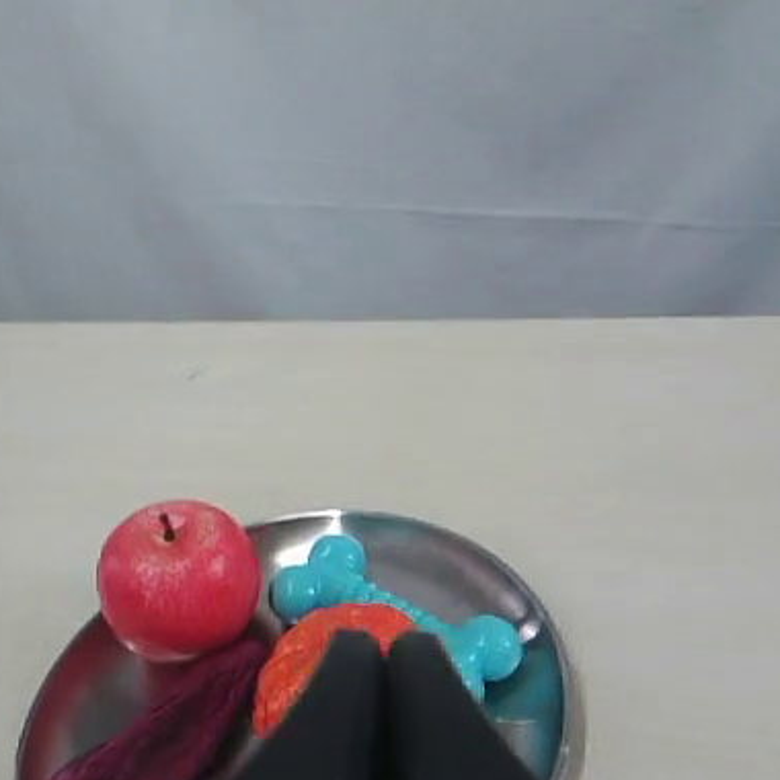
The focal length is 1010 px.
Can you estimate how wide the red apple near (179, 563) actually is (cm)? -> About 8.0 cm
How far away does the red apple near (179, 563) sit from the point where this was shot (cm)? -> About 48.8 cm
